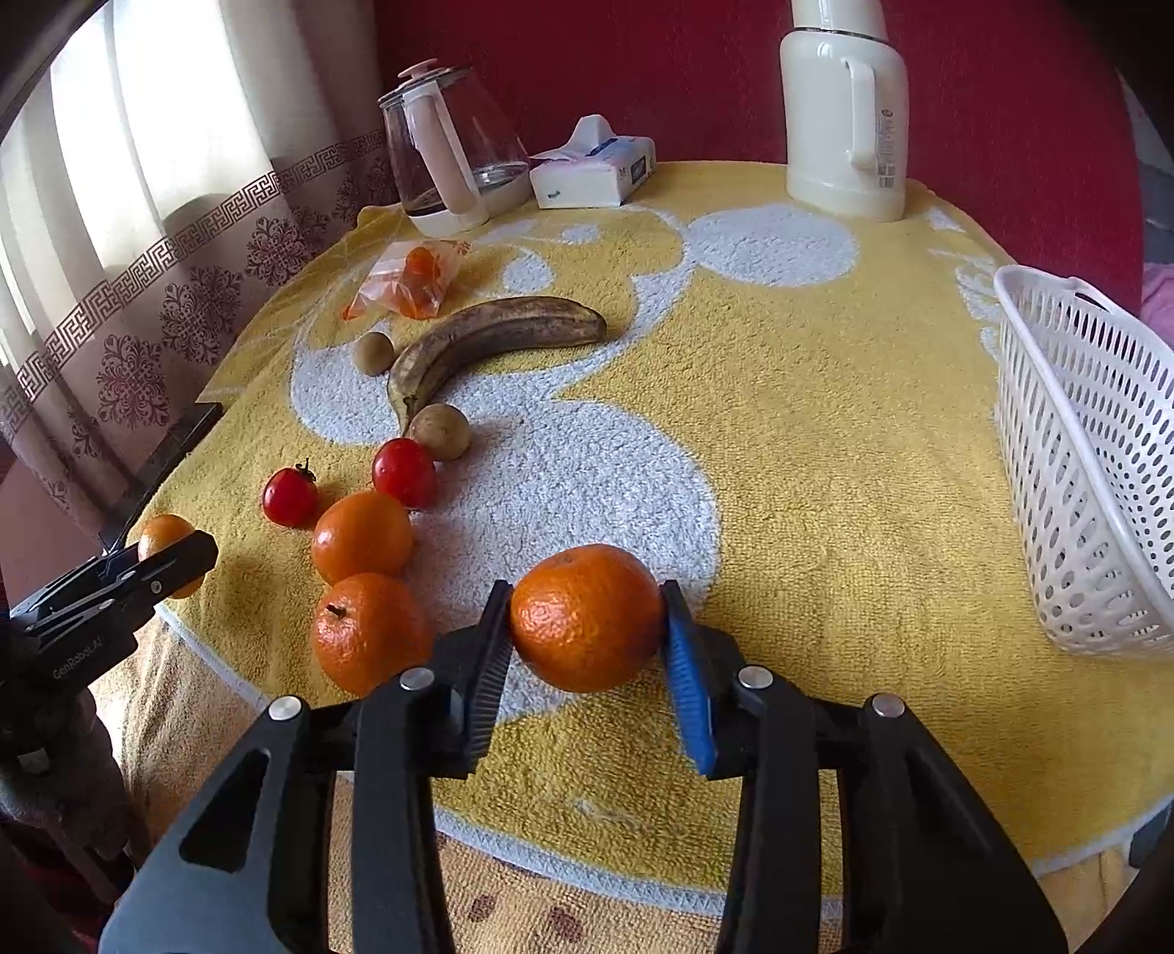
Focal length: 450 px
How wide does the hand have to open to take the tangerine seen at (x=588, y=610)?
4 cm
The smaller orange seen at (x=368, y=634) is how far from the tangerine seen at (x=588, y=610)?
6 cm
